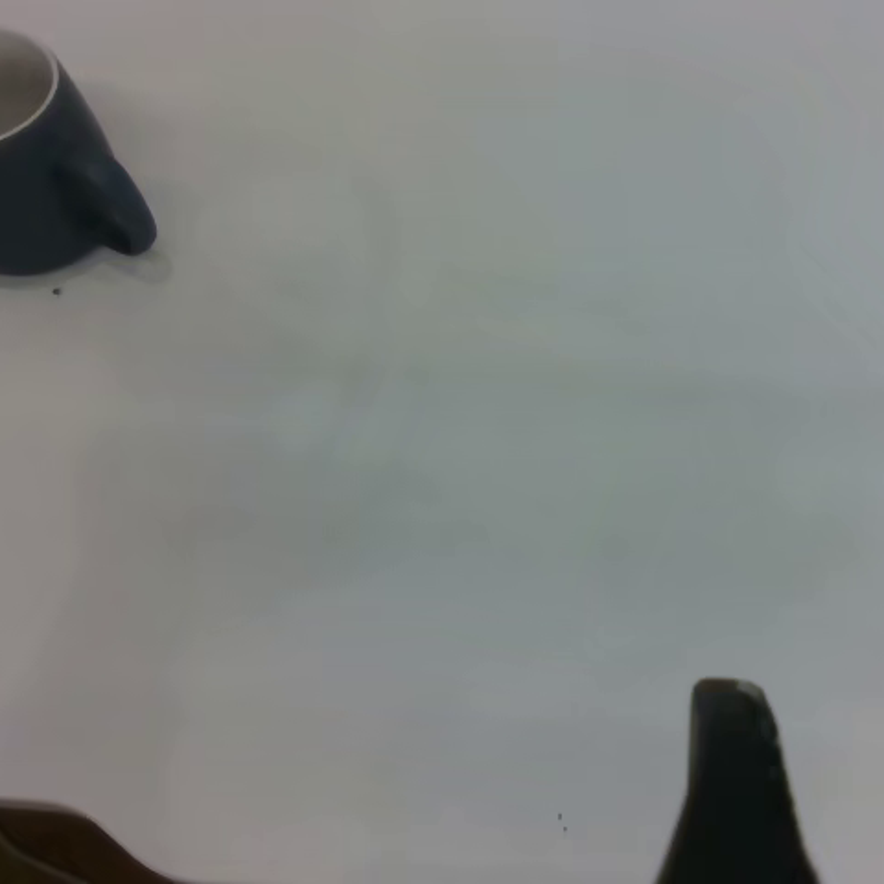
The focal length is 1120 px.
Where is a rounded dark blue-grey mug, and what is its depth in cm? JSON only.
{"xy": [52, 197], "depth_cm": 51.8}
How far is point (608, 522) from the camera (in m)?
0.50
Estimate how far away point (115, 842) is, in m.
0.43
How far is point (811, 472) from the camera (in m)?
0.52
